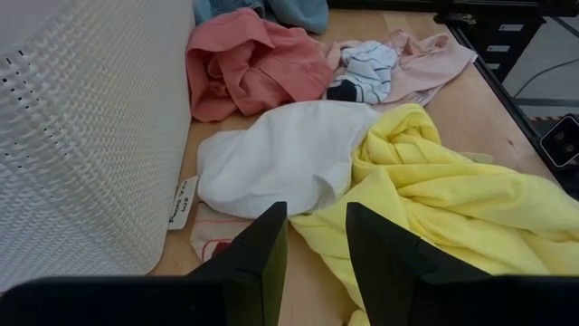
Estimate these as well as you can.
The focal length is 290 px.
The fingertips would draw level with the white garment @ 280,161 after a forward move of 6.2 inches.
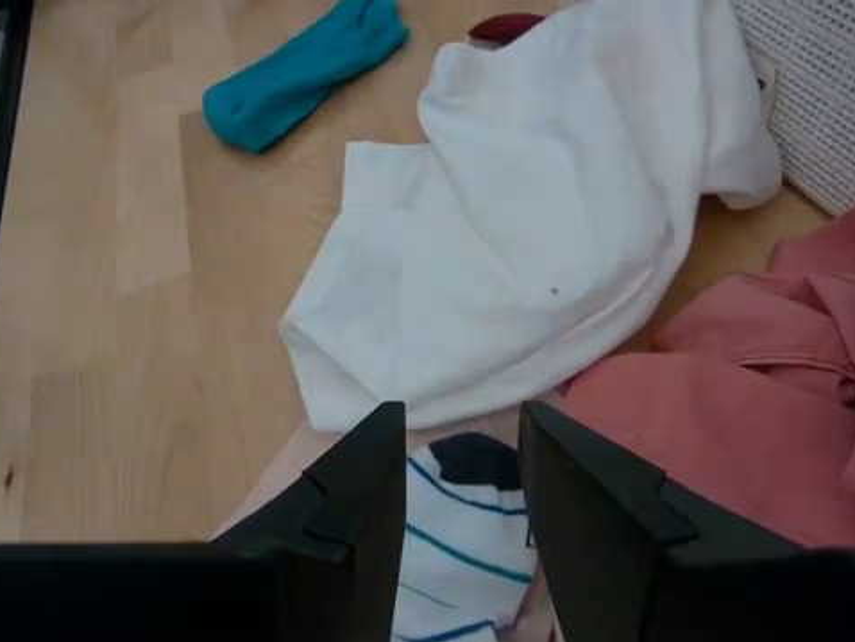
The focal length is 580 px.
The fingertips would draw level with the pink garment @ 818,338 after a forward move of 3.5 inches.
